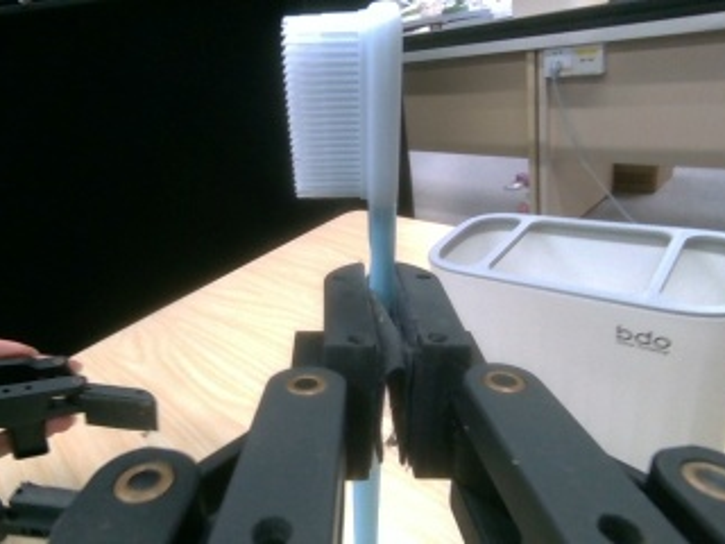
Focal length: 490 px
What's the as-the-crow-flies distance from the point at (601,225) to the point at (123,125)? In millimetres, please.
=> 1174 millimetres.
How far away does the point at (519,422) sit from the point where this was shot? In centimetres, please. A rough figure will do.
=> 6 centimetres.
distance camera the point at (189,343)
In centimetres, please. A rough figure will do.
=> 45 centimetres.
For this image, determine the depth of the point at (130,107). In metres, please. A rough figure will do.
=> 1.16 metres.
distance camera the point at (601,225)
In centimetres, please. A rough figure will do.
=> 28 centimetres.
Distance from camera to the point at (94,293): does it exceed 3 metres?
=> Nope.
